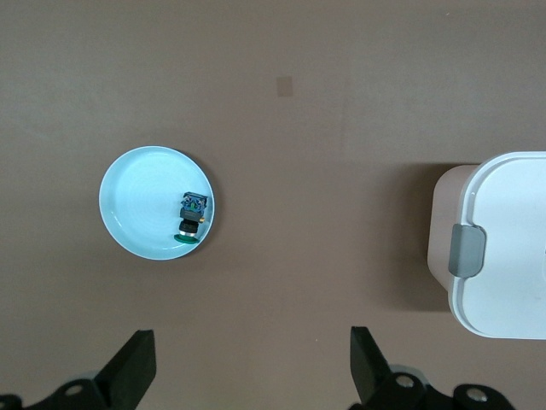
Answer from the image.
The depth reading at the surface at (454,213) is 0.407 m.
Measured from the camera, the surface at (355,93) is 0.510 m away.
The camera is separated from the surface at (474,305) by 0.402 m.
